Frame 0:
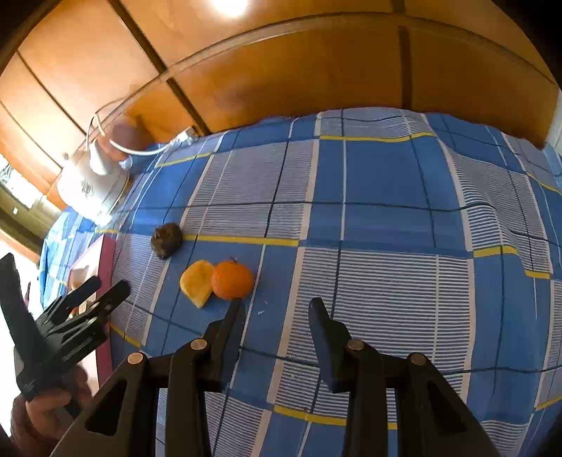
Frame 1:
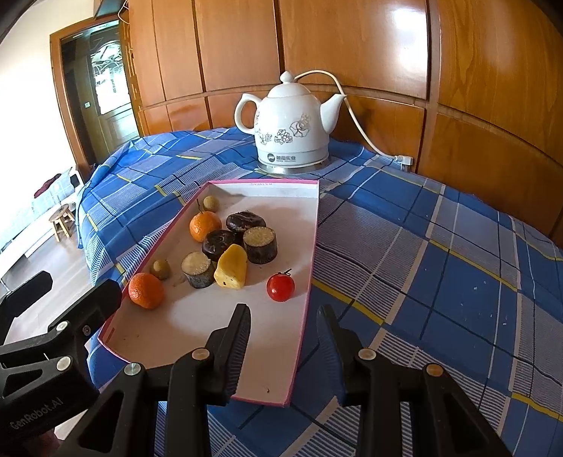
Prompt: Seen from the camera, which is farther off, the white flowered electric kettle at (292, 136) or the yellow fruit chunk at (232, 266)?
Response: white flowered electric kettle

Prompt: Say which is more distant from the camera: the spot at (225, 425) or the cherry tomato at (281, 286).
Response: cherry tomato at (281, 286)

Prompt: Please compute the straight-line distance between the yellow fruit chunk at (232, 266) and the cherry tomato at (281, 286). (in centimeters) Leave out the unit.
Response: 5.0

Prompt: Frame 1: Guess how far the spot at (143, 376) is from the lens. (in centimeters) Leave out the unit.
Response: 5.7

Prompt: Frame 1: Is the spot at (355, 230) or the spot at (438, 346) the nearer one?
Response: spot at (438, 346)

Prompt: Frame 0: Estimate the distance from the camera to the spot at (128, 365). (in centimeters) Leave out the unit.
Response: 5.6

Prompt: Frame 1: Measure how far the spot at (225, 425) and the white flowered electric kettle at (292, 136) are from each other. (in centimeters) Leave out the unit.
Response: 41.6

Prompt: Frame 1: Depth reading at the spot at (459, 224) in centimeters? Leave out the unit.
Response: 29.5

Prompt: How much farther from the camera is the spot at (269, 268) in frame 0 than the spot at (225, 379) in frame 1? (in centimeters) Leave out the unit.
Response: 14.5

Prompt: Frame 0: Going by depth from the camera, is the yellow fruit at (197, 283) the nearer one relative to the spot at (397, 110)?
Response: Yes

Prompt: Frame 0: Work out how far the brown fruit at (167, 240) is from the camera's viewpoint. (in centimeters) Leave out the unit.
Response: 24.4

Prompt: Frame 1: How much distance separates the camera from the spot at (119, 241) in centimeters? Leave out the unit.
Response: 29.3

